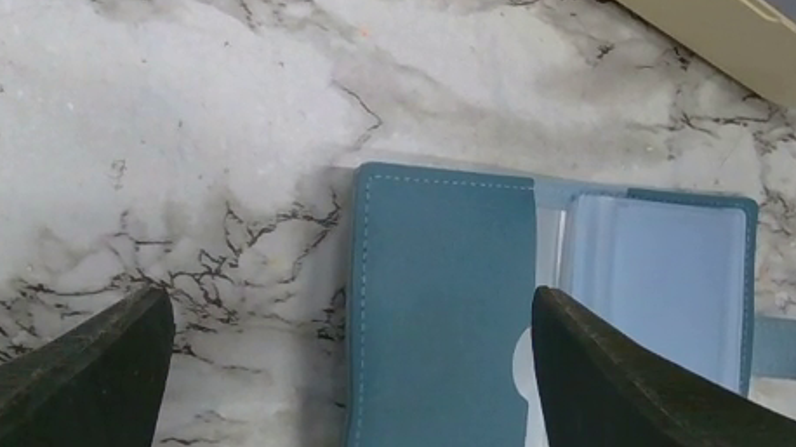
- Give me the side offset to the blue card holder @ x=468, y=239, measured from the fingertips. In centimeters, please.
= 2.9 right
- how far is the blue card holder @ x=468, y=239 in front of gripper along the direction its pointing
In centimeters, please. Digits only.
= 4.1
